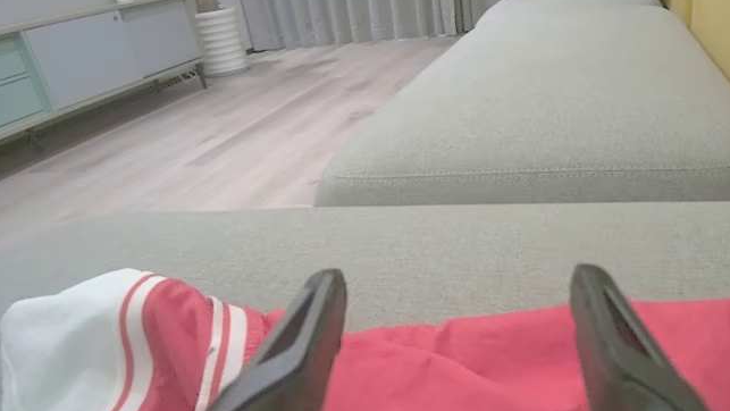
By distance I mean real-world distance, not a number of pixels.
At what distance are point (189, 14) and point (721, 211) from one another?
10.532ft

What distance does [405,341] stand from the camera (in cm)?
25.7

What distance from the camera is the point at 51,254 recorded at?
21.46 inches

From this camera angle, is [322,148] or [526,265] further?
[322,148]

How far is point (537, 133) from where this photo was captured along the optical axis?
0.64 m

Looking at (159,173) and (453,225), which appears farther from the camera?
(159,173)

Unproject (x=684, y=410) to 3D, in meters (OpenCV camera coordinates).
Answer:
(0.042, 0.027, 0.066)

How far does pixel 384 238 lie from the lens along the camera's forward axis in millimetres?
422

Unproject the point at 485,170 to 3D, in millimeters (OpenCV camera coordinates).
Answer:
(136, -39, 626)

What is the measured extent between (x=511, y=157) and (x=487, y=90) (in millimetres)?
205

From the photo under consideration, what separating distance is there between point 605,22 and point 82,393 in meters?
1.24

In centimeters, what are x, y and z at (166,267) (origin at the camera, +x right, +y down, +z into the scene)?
(-15.1, 4.9, 45.5)

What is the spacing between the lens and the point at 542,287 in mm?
314

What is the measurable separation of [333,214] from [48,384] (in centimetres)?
25.8

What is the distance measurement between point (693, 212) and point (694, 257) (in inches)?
2.89

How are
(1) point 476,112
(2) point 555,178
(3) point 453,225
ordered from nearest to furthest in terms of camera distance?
(3) point 453,225 → (2) point 555,178 → (1) point 476,112

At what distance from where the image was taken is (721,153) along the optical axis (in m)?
0.55

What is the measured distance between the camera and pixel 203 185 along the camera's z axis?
5.920ft

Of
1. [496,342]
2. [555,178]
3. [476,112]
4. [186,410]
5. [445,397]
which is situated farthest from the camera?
[476,112]

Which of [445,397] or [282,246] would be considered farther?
[282,246]

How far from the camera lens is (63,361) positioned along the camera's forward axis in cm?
30.1

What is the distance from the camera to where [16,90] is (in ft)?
7.68

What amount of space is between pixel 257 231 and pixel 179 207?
1.25m
